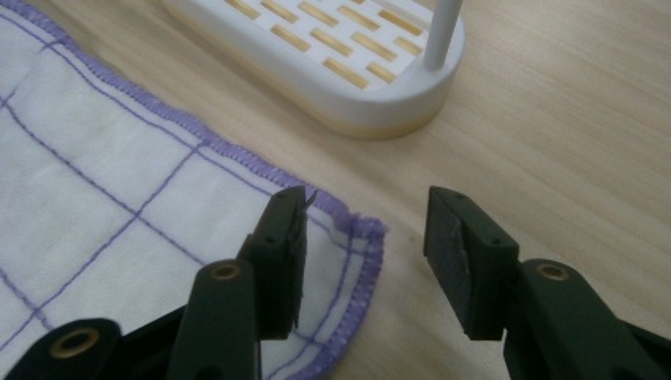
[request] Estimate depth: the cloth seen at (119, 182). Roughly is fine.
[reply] 140 millimetres
